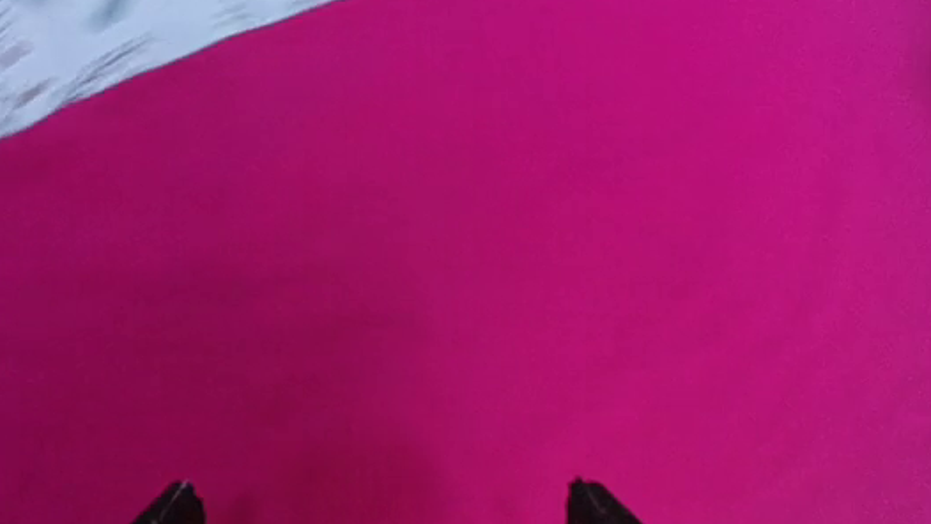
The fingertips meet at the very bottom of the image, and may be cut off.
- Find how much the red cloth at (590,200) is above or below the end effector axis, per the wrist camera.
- In the gripper frame, the vertical correction needed to align with the red cloth is 0.8 cm up.
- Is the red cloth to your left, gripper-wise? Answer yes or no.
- no
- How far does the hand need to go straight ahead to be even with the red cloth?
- The approach-axis offset between the TCP and the red cloth is 10.9 cm.
